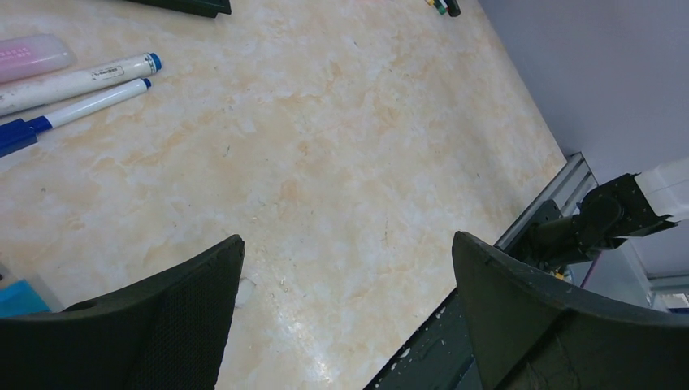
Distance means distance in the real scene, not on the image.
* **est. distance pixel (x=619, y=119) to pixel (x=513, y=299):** 28.5in.
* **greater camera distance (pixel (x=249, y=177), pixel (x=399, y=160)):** Pixel (x=399, y=160).
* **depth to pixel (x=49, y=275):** 8.1in.
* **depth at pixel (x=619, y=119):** 25.0in.
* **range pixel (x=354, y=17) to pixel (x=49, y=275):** 15.7in.
